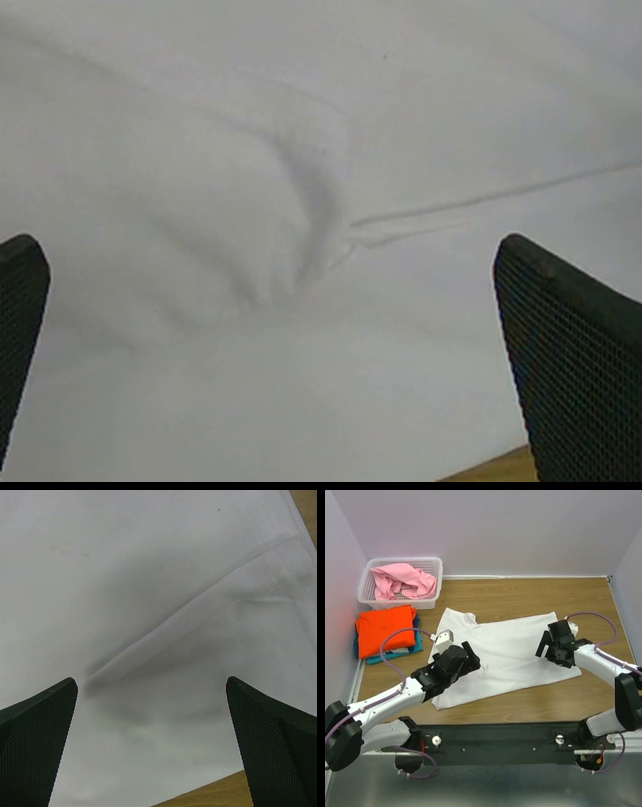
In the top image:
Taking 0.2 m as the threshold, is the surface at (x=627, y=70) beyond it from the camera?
yes
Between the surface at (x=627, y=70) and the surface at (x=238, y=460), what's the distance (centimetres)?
22.7 cm
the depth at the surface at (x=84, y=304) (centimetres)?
23.4 cm
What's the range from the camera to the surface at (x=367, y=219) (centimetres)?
27.9 cm
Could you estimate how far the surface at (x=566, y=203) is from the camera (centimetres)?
32.7 cm
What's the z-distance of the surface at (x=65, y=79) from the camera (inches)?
8.8 in
